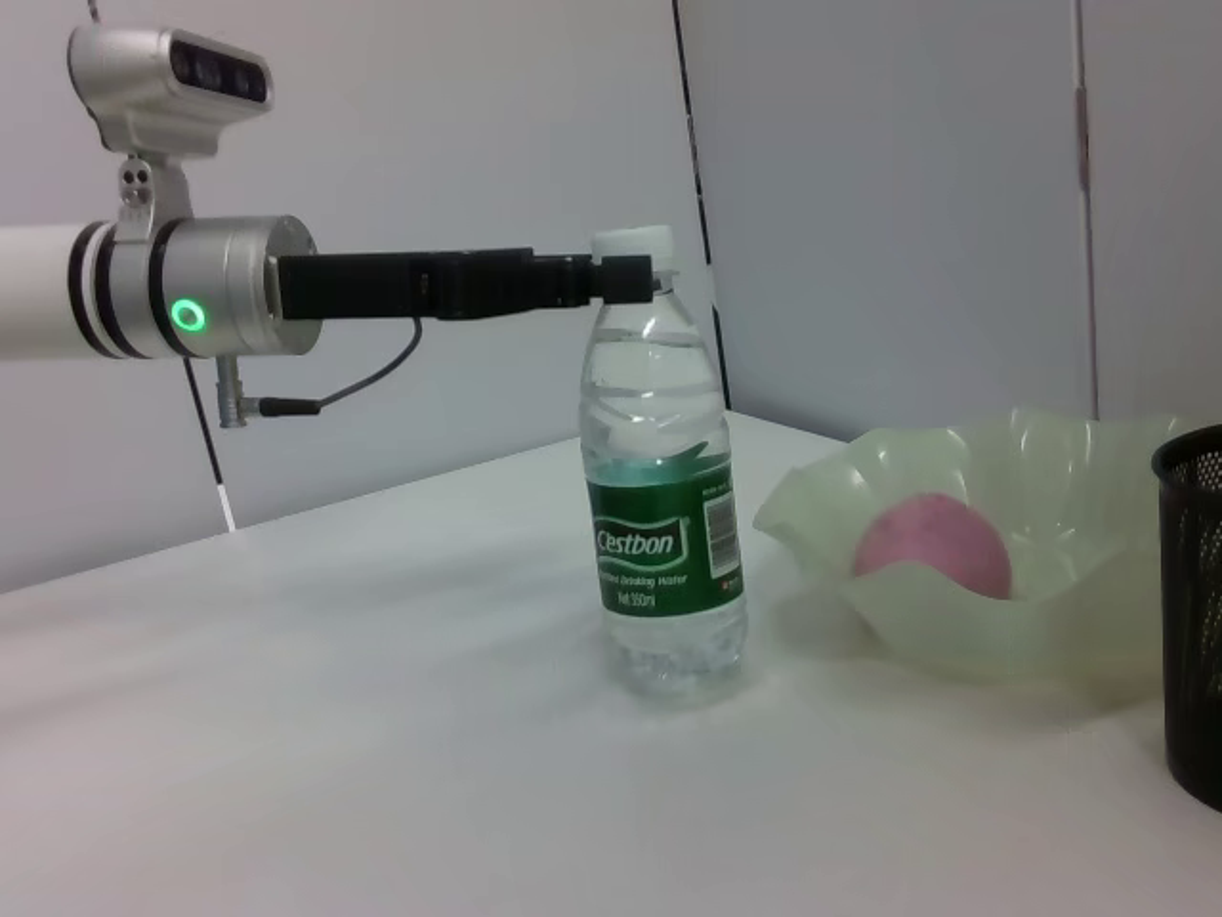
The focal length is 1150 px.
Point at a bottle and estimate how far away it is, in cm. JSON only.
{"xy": [655, 434], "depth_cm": 44.7}
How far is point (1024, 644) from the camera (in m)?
0.423
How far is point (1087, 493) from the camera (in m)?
0.556
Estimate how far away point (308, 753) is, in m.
0.484
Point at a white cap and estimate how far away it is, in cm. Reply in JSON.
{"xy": [652, 239], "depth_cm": 43.4}
